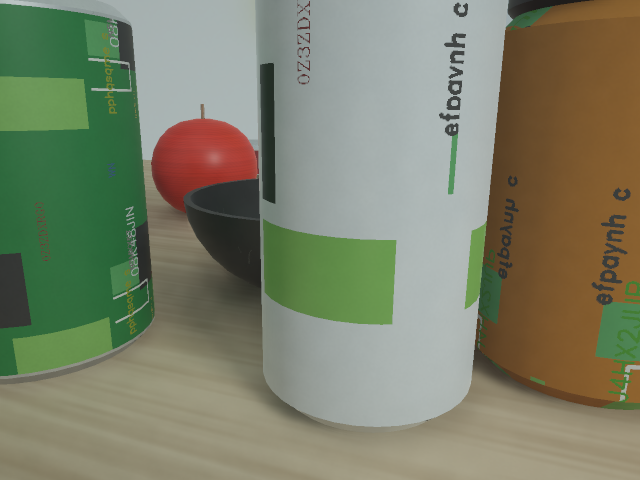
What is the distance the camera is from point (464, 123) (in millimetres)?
112

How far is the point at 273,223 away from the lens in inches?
4.99

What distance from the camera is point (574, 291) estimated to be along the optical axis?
135 mm

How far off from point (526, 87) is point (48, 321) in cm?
14.8

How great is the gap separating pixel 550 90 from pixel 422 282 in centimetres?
6.0

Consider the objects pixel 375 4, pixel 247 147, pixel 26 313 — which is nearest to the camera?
pixel 375 4

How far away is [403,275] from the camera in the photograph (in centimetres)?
11.6

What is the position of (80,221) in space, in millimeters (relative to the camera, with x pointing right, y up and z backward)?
(-69, 5, -149)

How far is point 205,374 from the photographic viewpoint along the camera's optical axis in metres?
0.16

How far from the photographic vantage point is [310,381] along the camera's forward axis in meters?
0.13

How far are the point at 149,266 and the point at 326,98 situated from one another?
10.6 cm

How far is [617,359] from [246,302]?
0.449 ft

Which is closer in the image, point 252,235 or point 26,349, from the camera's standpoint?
point 26,349

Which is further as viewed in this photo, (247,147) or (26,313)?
(247,147)

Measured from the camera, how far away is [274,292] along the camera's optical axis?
13.1 centimetres

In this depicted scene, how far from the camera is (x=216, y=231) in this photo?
198 mm

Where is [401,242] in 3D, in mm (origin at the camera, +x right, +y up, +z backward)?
(18, -1, -114)

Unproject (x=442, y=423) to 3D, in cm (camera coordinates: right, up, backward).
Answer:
(3.3, -4.9, -13.7)

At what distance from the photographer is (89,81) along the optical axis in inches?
5.71

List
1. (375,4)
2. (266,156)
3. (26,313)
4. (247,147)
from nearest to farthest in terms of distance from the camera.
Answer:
(375,4) → (266,156) → (26,313) → (247,147)

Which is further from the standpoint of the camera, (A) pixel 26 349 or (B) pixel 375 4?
(A) pixel 26 349

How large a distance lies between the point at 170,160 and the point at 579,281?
0.893 feet

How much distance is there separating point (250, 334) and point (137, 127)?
0.08 meters
